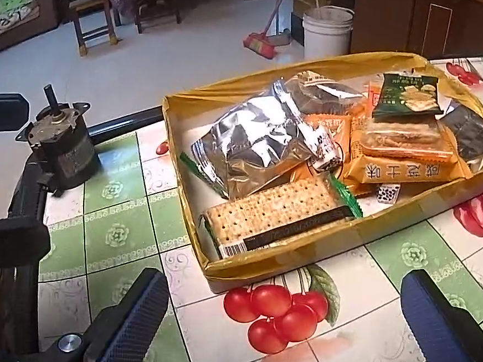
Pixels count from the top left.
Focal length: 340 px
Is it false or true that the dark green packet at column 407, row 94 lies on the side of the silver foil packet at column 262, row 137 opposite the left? true
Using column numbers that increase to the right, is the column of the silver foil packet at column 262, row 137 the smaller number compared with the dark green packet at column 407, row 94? yes
